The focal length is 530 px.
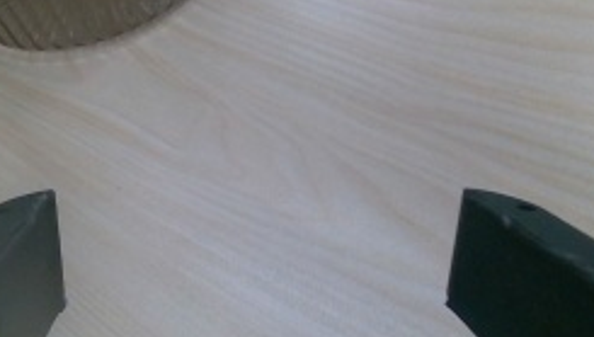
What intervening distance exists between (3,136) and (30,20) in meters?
0.059

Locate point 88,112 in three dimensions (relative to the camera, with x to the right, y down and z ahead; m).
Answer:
(-0.098, -0.026, 0.237)

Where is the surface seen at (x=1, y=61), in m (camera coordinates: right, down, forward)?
(-0.159, -0.058, 0.264)

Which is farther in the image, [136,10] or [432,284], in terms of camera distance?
[136,10]

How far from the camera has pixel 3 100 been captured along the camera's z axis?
0.812 feet

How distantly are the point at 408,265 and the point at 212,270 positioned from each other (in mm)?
68

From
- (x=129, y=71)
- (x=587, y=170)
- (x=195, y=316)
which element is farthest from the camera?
(x=129, y=71)

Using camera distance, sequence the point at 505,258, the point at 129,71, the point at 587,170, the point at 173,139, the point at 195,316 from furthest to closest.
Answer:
the point at 129,71
the point at 173,139
the point at 587,170
the point at 195,316
the point at 505,258

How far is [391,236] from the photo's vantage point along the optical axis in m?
0.192

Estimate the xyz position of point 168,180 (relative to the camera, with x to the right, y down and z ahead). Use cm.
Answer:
(-5.3, 0.5, 21.2)

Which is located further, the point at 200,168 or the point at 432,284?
the point at 200,168

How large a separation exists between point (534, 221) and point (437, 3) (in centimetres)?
19.0

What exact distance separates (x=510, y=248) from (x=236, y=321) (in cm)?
11.1

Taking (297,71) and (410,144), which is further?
(297,71)

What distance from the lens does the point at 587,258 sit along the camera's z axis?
0.261 ft

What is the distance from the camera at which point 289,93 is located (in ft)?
0.766

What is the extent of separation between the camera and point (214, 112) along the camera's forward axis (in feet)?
0.757

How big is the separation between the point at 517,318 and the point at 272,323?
10.2 cm

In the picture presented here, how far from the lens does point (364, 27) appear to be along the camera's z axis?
25.3 centimetres

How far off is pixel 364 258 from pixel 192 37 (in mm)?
142

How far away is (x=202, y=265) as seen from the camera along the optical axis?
19.0 cm

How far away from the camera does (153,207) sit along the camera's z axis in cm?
20.5

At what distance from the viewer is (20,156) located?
225 millimetres
